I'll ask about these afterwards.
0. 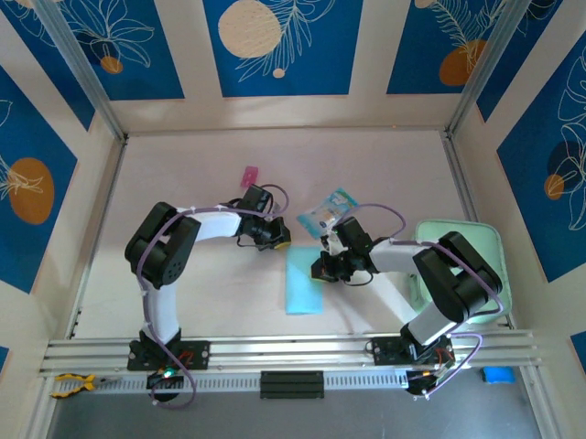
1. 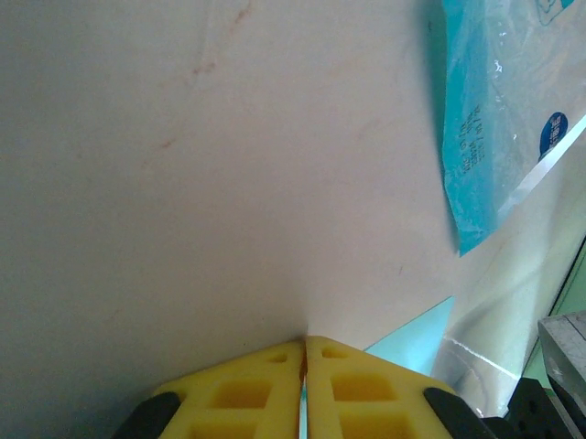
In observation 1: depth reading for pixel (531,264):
22 centimetres
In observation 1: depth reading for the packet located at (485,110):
10 centimetres
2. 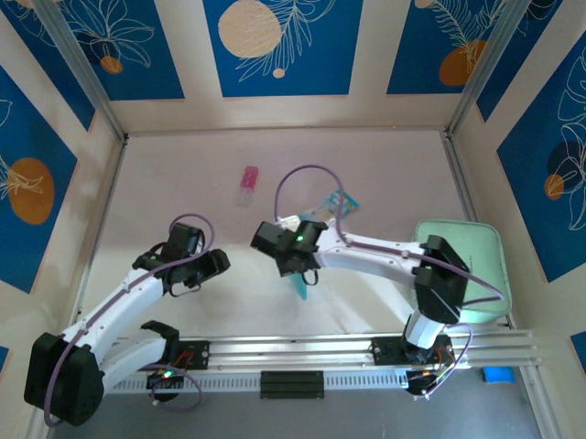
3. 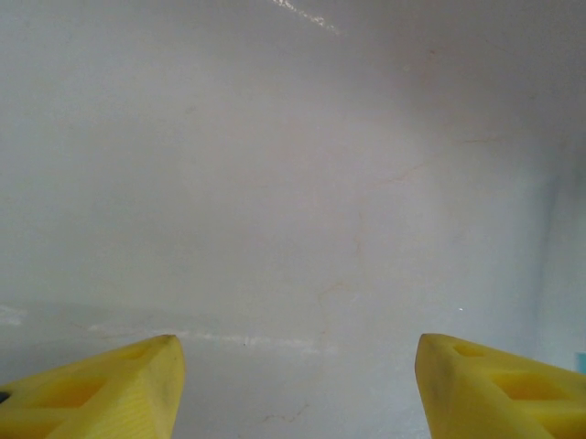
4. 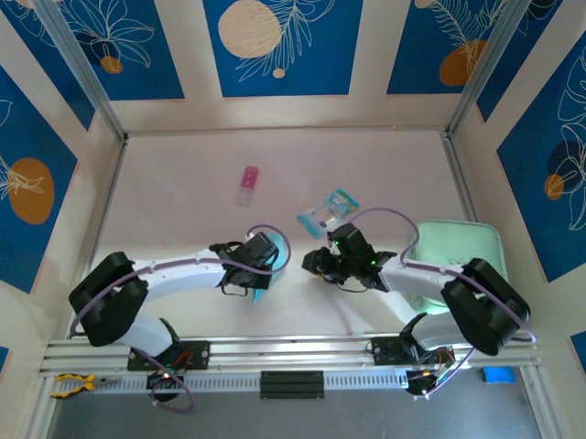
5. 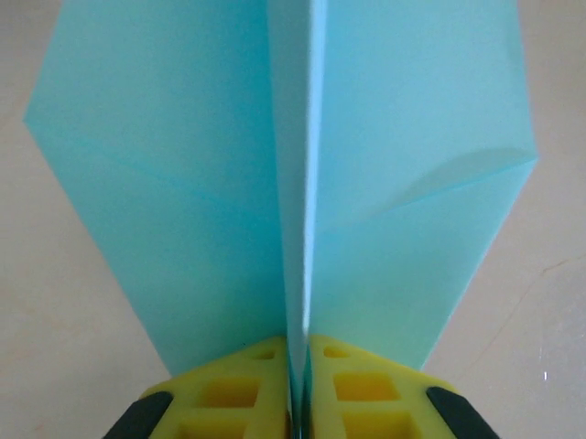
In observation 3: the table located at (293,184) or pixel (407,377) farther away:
Pixel (407,377)
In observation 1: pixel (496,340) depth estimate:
24 centimetres
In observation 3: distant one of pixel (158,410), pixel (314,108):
Pixel (314,108)
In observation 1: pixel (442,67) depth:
9 centimetres
